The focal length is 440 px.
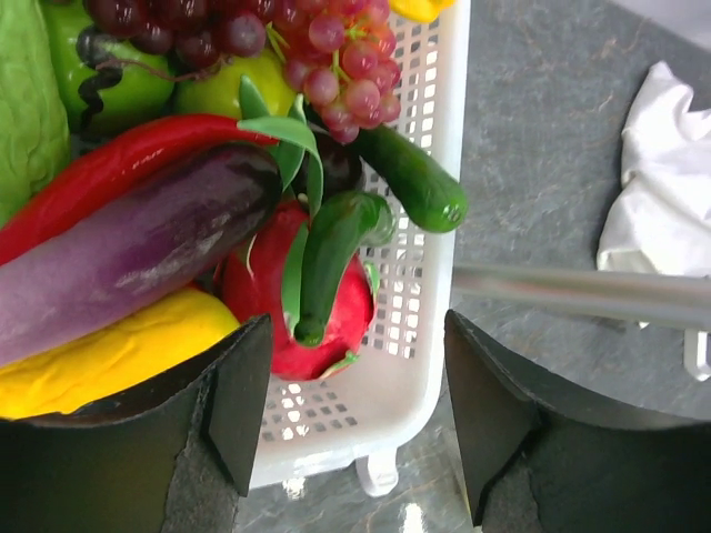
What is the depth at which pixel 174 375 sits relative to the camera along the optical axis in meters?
0.092

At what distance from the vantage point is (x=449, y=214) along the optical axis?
0.227 metres

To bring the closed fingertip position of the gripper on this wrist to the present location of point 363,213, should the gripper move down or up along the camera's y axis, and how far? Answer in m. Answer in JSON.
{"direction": "up", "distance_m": 0.043}

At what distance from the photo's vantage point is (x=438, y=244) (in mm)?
267

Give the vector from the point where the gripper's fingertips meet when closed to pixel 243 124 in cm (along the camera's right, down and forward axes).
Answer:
(-4.4, -7.4, 1.8)

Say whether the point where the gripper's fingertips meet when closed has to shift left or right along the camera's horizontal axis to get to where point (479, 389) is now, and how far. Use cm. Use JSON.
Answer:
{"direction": "right", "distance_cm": 2.9}

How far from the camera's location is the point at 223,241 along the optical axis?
18.1cm

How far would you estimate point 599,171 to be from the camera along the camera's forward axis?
52.4 centimetres

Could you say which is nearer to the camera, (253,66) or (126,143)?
(126,143)

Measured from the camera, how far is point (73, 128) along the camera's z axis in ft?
0.673

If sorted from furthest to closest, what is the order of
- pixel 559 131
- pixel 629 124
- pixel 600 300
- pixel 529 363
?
pixel 629 124
pixel 559 131
pixel 600 300
pixel 529 363

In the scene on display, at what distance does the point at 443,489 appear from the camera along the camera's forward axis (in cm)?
43.0

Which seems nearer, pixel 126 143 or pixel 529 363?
pixel 529 363

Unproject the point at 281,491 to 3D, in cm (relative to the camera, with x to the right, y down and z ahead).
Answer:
(-6.3, 17.5, 34.0)

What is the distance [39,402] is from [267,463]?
0.104 meters

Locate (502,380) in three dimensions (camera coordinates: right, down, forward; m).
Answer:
(0.028, 0.023, 0.087)

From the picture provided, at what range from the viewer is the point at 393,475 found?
0.365 meters

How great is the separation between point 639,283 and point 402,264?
0.132m

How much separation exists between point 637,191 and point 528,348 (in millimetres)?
236

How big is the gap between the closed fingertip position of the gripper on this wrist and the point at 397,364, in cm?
14.5

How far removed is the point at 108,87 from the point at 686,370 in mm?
832

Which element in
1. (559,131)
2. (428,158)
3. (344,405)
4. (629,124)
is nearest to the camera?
(428,158)

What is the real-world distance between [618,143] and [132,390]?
2.006 feet

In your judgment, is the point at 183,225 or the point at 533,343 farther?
the point at 533,343

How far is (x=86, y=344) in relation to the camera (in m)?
0.169

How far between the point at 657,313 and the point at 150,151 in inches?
9.17

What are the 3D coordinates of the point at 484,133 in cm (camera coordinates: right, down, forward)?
(12.0, -13.1, 42.2)
